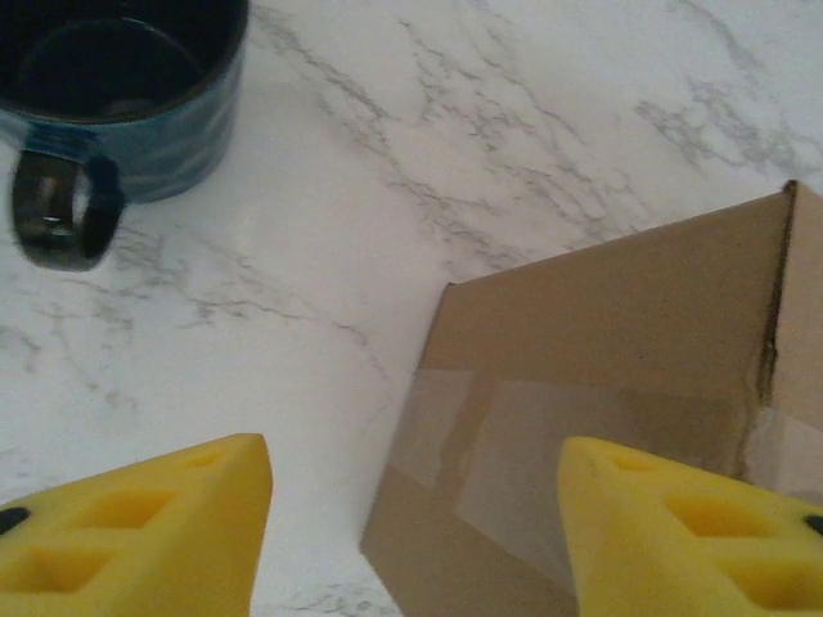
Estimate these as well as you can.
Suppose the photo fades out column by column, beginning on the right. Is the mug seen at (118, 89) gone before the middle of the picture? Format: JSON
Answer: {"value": "no"}
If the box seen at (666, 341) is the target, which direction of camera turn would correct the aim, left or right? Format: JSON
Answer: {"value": "right"}
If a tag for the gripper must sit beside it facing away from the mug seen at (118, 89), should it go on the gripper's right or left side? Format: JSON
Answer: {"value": "right"}
